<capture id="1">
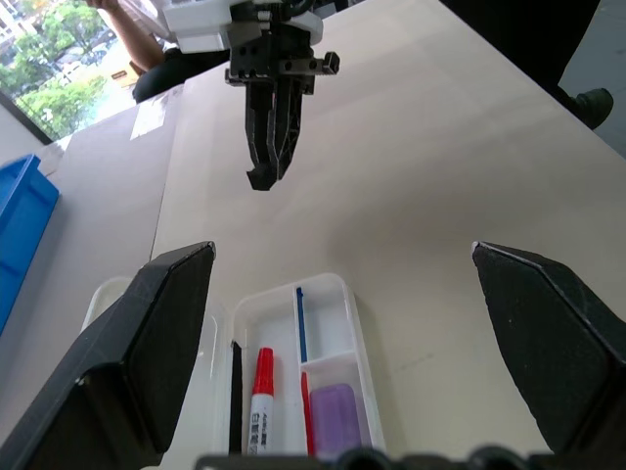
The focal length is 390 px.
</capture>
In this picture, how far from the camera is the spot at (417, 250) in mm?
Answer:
approx. 273 millimeters
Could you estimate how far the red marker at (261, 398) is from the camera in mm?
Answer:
approx. 234 millimeters
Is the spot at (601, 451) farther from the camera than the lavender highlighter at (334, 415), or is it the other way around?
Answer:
the lavender highlighter at (334, 415)
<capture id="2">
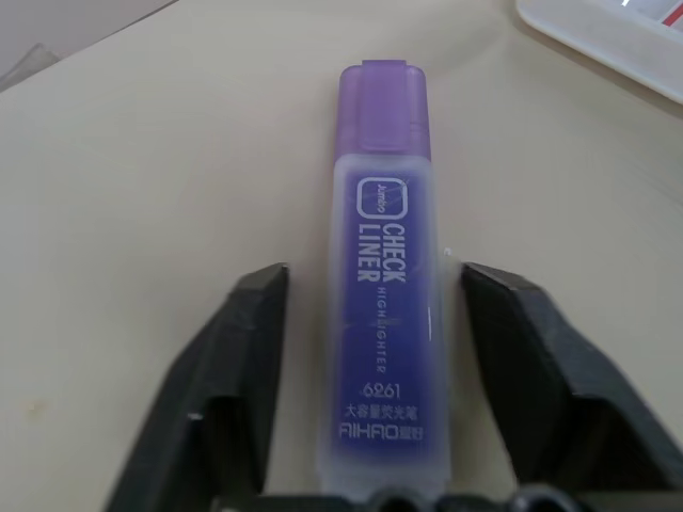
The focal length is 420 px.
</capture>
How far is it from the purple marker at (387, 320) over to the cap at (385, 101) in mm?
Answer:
approx. 63 millimeters
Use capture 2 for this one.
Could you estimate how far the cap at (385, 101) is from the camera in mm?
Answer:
approx. 117 millimeters
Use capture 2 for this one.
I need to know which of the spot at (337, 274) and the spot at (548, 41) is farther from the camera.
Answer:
the spot at (548, 41)
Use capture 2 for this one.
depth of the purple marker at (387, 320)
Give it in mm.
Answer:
approx. 88 millimeters
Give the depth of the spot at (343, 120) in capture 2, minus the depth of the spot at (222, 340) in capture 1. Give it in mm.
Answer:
-167 millimeters
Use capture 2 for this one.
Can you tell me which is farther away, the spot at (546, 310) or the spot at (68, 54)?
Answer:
the spot at (68, 54)
